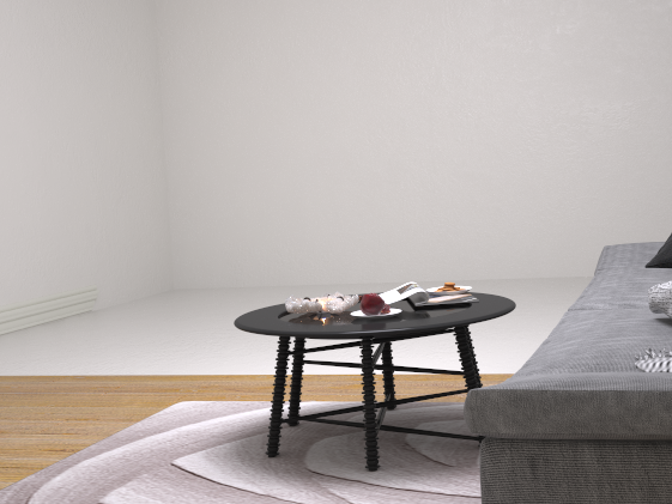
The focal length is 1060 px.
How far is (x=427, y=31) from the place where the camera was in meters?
8.27

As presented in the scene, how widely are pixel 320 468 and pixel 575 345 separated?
1035mm

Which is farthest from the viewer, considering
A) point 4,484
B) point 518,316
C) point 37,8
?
point 37,8

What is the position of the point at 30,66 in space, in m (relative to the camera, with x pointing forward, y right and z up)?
(7.31, -2.11, 1.28)

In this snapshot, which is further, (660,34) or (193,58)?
(193,58)

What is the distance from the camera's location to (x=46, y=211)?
293 inches

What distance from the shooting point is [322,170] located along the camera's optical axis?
8662 mm

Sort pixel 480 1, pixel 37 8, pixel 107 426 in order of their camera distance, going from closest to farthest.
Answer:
pixel 107 426
pixel 37 8
pixel 480 1

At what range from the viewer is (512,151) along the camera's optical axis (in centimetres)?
814

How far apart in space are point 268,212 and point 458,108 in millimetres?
1813

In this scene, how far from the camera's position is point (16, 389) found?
5.00m

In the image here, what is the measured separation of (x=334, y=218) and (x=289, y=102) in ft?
3.38

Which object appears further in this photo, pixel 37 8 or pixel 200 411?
pixel 37 8

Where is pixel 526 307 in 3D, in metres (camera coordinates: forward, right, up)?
(6.63, 1.19, -0.34)

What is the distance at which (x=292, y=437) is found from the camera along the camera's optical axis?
12.1 ft

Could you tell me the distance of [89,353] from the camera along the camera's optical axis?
5988mm

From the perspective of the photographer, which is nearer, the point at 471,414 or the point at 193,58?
the point at 471,414

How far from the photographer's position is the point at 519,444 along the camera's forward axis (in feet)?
6.56

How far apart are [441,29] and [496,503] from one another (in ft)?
21.7

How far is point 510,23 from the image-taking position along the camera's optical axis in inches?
317

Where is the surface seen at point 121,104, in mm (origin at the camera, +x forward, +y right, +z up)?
(8444, -1708, 1176)

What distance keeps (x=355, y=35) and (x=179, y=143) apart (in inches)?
70.9

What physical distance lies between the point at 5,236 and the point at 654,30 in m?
4.82
